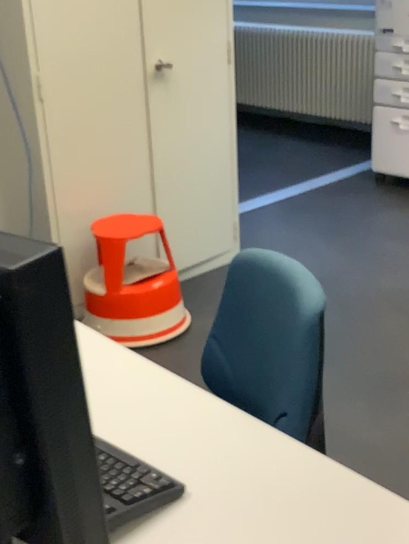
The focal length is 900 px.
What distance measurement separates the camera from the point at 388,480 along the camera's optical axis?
8.19 ft

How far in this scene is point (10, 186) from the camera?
3.62 metres

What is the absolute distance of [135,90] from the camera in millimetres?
3567

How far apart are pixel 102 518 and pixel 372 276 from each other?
10.1ft

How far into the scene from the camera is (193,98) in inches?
150

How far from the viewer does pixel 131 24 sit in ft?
11.4

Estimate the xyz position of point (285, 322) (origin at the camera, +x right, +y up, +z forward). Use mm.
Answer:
(147, -93, 1634)

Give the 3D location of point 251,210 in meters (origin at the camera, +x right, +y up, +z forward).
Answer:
(0.24, 0.31, 4.60)

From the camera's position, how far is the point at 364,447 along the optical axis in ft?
8.72

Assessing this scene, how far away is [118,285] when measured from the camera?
3418mm

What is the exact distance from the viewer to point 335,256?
4116 millimetres

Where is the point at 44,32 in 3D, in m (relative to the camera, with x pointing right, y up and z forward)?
(-0.58, 0.87, 3.26)

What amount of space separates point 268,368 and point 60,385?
3.14ft

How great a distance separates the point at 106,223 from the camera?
3.40 metres
